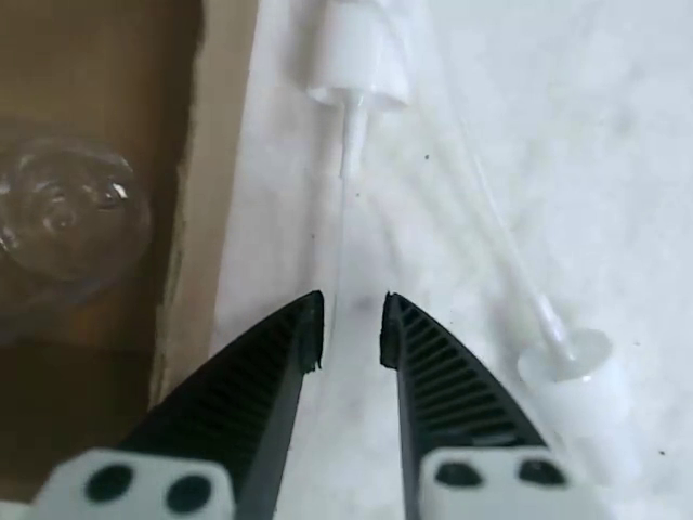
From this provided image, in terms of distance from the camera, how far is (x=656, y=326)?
137mm

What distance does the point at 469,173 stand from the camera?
0.13 m

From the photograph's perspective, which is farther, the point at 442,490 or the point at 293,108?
the point at 293,108

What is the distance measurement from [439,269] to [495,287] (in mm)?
17

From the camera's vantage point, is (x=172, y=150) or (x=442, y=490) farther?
(x=172, y=150)

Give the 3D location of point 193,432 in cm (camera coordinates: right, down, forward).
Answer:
(-3.0, 3.1, 8.8)

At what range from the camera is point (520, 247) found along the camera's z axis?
0.436 ft

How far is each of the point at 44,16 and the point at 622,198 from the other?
157 millimetres

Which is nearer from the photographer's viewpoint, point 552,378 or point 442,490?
point 442,490

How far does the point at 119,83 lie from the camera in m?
0.12

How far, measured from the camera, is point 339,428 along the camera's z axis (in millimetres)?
141

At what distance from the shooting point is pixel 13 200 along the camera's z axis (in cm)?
12.9

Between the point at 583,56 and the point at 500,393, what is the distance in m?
0.09

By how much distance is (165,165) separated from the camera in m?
0.13

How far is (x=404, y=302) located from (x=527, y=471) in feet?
0.18

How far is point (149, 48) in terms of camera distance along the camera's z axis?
0.406 feet

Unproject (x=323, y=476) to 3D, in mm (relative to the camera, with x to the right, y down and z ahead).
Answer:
(-10, 63, 143)

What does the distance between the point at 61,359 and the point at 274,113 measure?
8.7cm

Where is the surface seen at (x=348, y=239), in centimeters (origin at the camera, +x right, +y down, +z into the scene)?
(-0.3, -0.6, 13.1)

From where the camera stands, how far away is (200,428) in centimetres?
8.9

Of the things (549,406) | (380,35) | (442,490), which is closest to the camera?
(442,490)

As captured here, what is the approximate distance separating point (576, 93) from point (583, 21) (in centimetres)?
1.8

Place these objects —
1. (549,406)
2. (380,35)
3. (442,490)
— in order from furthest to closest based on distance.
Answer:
1. (549,406)
2. (380,35)
3. (442,490)
